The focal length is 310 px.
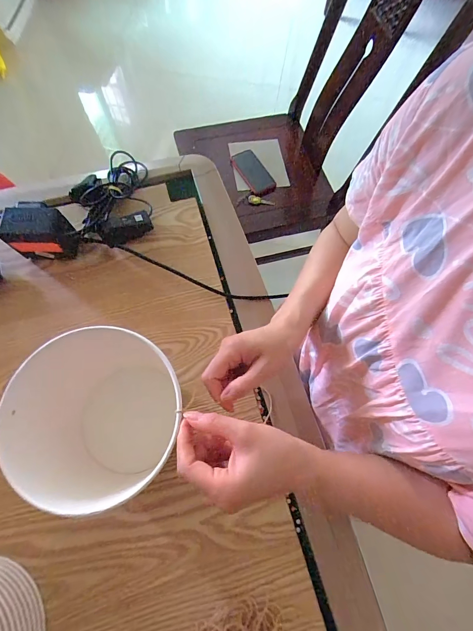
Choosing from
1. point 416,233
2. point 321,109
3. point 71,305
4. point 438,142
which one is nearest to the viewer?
point 438,142

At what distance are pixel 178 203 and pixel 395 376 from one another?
1.362ft

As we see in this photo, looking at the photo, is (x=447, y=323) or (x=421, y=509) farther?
(x=421, y=509)

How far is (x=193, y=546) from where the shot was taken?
366mm

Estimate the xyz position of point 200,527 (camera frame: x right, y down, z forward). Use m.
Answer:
(-0.042, 0.251, 0.373)

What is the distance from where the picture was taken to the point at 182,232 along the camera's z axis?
508 millimetres

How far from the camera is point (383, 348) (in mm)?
308

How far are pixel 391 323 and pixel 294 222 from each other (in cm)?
75.5

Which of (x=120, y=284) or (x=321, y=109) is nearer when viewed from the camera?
(x=120, y=284)

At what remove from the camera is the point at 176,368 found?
43.2 cm

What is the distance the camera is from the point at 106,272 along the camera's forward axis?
1.609 feet

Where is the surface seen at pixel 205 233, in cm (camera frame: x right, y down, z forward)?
(-4.9, -13.2, 50.5)

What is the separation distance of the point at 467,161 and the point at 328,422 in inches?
12.72

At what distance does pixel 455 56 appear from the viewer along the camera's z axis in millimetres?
230

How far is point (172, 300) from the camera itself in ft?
1.552

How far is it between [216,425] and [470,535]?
0.806 ft

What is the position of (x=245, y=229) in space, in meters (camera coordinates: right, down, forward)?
(0.029, -0.263, 0.959)

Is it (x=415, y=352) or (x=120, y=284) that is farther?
(x=120, y=284)

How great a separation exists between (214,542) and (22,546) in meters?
0.219

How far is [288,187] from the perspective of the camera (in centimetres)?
96.6

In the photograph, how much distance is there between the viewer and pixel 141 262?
0.487 m

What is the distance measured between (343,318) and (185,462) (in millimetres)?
217

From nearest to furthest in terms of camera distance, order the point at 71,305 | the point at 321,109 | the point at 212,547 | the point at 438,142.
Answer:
the point at 438,142 → the point at 212,547 → the point at 71,305 → the point at 321,109
